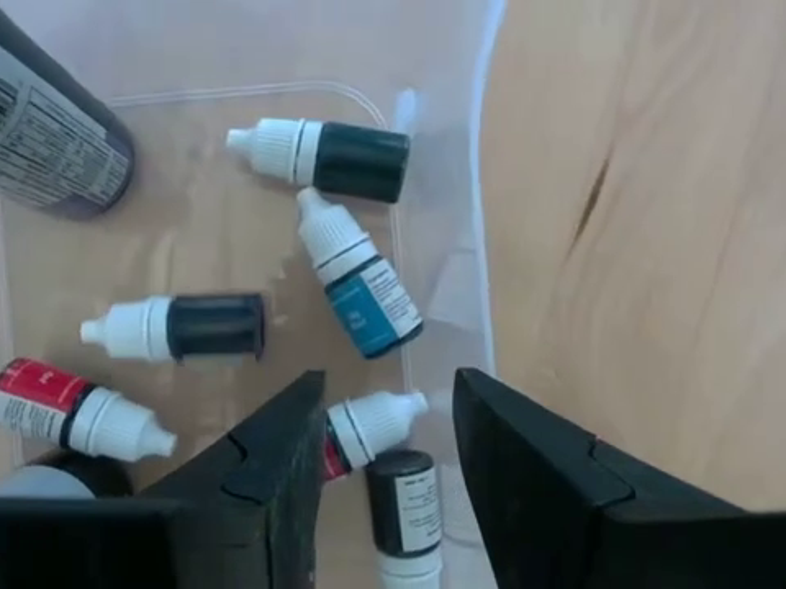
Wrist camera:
Q: Let me know the depth of the small bottle seen at (370,300). Roughly is fine.
A: Roughly 14 centimetres from the viewpoint.
Q: Measure the small bottle seen at (370,300) for me, longest side. Roughly is fine.
A: Maybe 5 centimetres.
Q: Tell me if the small bottle seen at (370,300) is wider than 3 centimetres.
A: no
